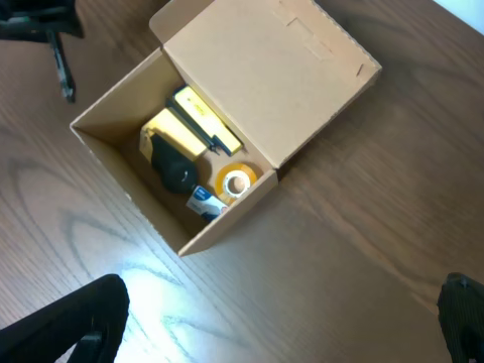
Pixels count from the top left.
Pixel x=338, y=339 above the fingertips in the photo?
no
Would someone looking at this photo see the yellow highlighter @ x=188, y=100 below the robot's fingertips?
no
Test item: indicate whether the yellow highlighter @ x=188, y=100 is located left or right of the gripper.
left
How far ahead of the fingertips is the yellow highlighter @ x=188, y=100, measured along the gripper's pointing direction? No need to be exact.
roughly 14 in
